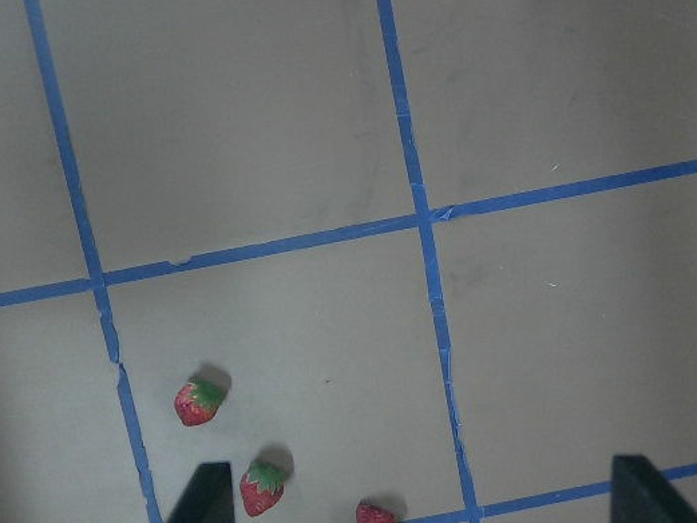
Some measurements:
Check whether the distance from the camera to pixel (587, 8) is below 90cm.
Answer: yes
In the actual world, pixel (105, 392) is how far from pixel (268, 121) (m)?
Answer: 0.235m
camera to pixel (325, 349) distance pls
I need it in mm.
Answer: 468mm
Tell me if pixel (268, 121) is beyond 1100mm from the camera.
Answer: no
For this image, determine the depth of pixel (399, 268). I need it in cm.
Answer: 45.9cm
